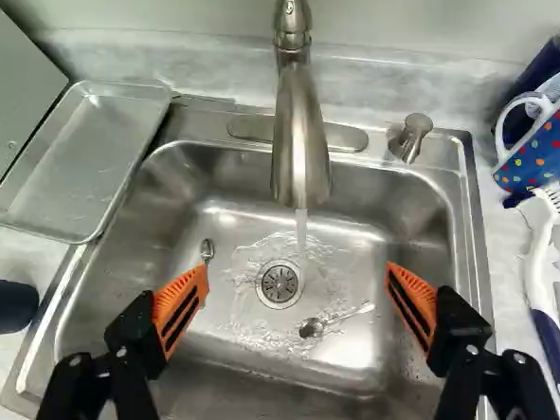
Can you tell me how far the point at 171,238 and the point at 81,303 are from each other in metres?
0.196

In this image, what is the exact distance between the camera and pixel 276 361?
449 millimetres

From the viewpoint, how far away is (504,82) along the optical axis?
0.318 meters

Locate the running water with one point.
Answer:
(300, 228)

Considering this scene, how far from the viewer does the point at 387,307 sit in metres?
0.444

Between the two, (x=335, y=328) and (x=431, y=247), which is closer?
(x=431, y=247)

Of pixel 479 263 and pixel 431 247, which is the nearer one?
pixel 479 263

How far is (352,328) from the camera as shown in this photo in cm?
45.3

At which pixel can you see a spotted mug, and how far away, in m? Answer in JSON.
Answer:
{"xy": [542, 151], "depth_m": 0.253}

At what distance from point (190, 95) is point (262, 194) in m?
0.247

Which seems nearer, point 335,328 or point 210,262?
point 335,328

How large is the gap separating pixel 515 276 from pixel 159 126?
635 millimetres

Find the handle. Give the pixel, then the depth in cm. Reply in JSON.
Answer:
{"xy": [501, 136], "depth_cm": 30.2}

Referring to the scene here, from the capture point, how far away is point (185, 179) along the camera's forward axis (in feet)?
1.633

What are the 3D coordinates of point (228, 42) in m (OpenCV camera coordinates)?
(-0.085, -0.282, 0.390)

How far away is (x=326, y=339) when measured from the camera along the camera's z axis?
45.3 centimetres

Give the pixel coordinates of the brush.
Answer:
(554, 345)

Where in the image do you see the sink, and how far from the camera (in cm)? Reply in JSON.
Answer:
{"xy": [219, 342], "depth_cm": 48.1}

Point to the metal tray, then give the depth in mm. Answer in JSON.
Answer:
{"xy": [78, 160], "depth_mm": 434}

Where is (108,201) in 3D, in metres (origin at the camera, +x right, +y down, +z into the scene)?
(-0.282, -0.013, 0.389)

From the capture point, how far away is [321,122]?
174 mm

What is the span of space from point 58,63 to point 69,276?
448mm

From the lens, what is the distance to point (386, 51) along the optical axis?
0.345 meters
